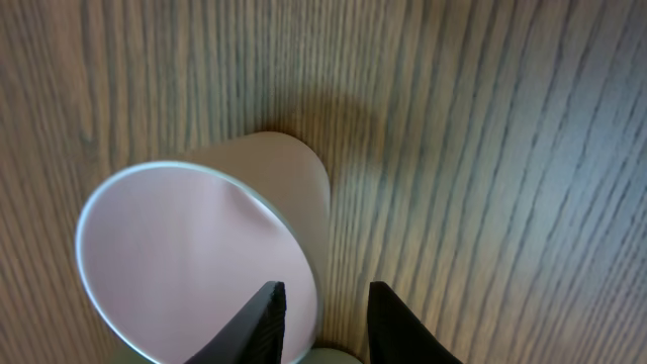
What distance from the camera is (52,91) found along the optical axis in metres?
0.174

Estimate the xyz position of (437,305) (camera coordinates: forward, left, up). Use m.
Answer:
(0.183, -0.065, -0.070)

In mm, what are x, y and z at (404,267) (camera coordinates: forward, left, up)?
(177, -46, -47)

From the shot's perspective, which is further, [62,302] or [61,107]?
[62,302]

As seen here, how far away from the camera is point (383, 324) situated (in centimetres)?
7.3

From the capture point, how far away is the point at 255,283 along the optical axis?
146 mm

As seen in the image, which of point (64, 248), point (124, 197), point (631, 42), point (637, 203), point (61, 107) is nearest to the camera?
point (124, 197)

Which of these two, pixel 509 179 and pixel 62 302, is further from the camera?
pixel 62 302

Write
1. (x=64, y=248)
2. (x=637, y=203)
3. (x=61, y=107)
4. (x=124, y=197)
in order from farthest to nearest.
1. (x=64, y=248)
2. (x=61, y=107)
3. (x=637, y=203)
4. (x=124, y=197)

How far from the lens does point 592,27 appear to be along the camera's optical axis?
126 millimetres

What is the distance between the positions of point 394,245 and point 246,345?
0.124 metres

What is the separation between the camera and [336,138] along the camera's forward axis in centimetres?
15.8

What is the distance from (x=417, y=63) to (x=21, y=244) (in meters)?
0.272

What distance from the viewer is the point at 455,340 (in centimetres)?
18.9

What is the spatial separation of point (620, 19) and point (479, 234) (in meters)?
0.102

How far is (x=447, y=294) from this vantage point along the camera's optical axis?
7.04 inches

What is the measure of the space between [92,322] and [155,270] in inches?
6.72

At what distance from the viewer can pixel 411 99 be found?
0.146 metres

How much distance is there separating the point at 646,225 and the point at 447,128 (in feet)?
0.333

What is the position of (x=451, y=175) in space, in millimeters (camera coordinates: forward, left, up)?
(155, -62, 2)

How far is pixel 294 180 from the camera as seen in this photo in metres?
0.114

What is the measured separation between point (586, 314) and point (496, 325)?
1.72 inches

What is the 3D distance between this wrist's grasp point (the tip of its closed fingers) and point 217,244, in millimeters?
71

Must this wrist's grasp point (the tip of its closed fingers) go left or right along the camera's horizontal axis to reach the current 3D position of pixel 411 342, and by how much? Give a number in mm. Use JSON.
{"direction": "right", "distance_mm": 17}

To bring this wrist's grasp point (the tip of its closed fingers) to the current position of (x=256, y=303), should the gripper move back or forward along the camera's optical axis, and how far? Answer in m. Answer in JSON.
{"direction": "back", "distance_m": 0.017}

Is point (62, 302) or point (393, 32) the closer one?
point (393, 32)

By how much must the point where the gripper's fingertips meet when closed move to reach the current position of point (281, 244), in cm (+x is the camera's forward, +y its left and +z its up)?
(7.4, 2.0, 0.2)
